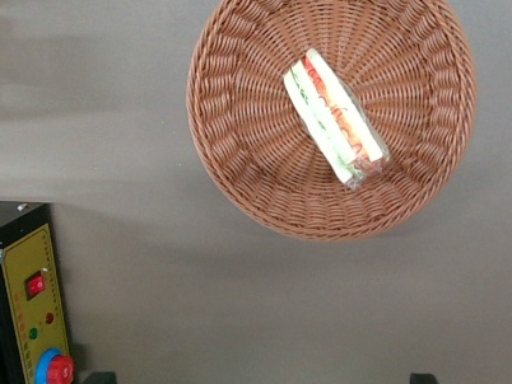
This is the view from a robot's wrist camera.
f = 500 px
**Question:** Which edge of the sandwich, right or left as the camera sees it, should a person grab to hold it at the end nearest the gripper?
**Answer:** left

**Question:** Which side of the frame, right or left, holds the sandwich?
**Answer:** right

